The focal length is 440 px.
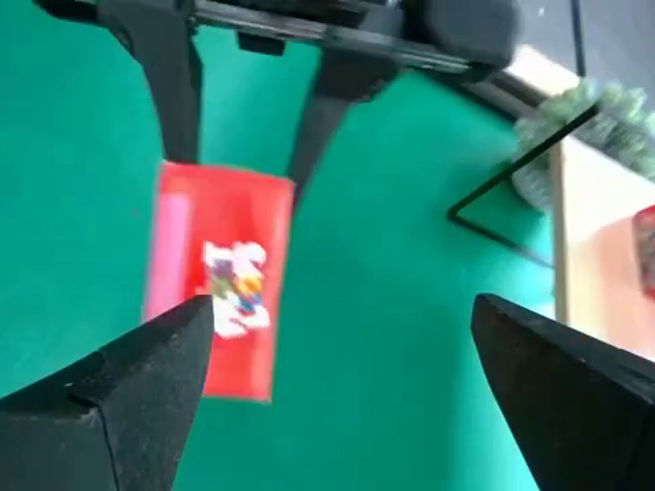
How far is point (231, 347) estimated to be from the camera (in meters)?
0.13

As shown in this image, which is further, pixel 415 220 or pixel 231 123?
pixel 415 220

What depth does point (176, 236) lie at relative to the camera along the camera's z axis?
12.8 cm

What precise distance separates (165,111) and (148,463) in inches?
4.79

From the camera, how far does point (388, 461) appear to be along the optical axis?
0.34 m

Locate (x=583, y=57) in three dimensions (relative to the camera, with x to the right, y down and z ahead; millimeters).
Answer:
(1480, -1086, 2591)

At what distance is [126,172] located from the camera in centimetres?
34.7

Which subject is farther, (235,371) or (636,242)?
(636,242)

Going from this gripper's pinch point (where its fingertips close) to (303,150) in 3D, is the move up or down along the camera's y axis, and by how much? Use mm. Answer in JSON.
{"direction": "up", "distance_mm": 53}

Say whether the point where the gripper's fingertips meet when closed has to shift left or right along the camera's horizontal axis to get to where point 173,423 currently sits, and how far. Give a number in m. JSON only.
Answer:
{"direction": "left", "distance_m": 0.035}

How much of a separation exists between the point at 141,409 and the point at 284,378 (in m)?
0.28

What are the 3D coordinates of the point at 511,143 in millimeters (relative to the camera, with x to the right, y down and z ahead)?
(232, -129, 568)

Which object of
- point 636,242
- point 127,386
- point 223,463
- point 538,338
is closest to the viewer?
point 127,386

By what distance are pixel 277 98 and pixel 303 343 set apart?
0.24 m

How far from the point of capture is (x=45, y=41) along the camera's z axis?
0.36 meters

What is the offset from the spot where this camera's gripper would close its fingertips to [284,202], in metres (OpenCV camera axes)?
(-0.020, -0.031, 0.024)

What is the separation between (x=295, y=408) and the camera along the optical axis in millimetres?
331

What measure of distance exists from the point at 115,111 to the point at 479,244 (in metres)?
0.37

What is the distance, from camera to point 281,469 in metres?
0.31

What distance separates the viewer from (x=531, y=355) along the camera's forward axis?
3.39 inches

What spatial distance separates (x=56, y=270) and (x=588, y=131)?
0.48 m

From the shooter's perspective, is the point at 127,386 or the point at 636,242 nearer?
the point at 127,386

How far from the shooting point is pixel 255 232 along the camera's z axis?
0.430ft

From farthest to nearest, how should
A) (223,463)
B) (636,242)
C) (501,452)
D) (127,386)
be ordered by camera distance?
(501,452), (636,242), (223,463), (127,386)

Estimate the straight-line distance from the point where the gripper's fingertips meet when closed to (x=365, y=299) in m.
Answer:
0.28

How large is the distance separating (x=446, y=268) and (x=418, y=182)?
0.10m

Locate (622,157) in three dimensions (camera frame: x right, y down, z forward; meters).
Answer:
(0.277, -0.083, 0.422)
